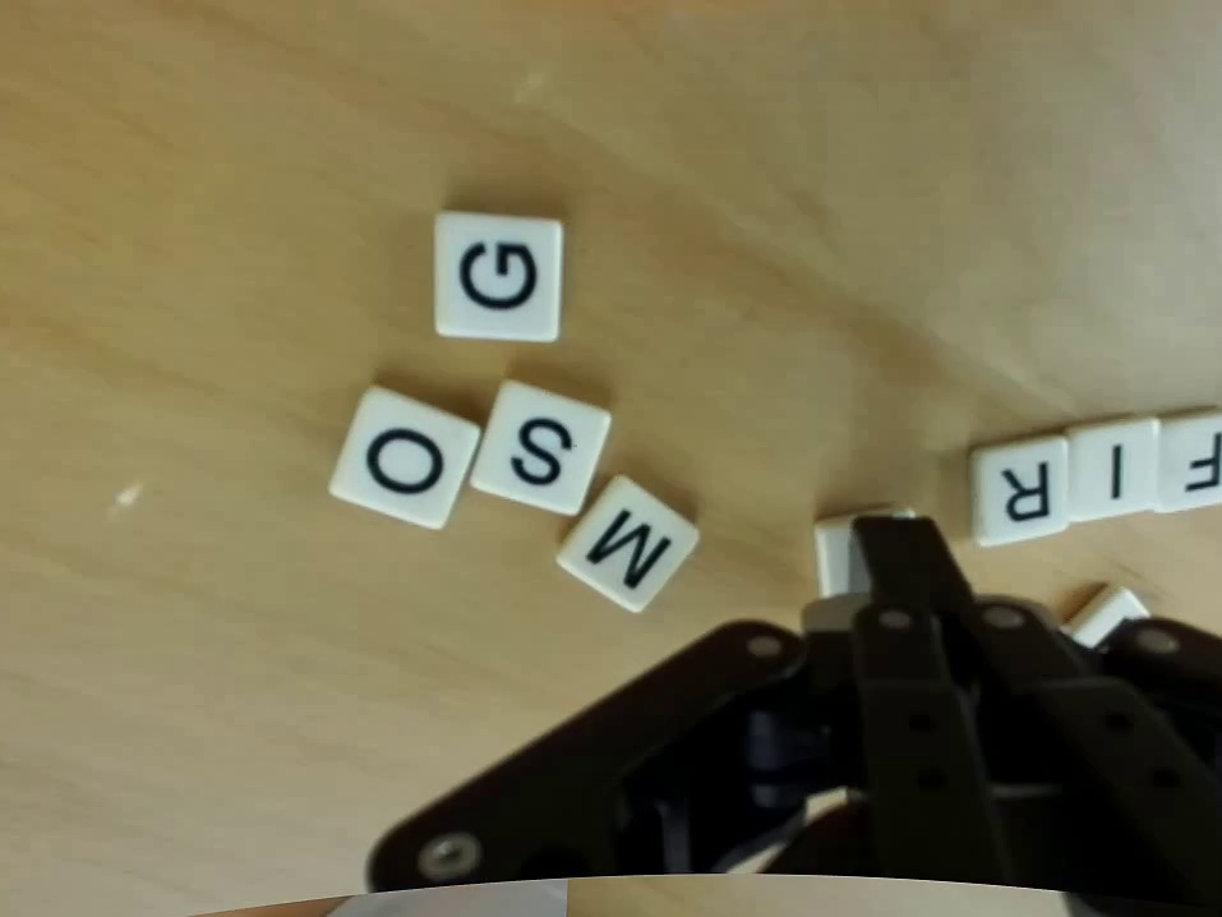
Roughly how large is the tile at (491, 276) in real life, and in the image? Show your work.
Physical span ≈ 1.9 cm
Edge pixels: (434, 274), (559, 279)
Span in pixels = sqrt((559 - 434)^2 + (279 - 274)^2) = 125 px
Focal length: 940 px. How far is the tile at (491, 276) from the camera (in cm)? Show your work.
Depth = focal length * physical span / span in pixels = 940 * 1.9 / 125 = 14.3 cm
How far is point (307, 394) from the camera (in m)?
0.147
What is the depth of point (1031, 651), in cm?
12.0
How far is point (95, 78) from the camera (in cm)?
12.9
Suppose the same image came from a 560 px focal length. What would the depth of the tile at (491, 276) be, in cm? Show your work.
Depth = focal length * physical span / span in pixels = 560 * 1.9 / 125 = 8.5 cm
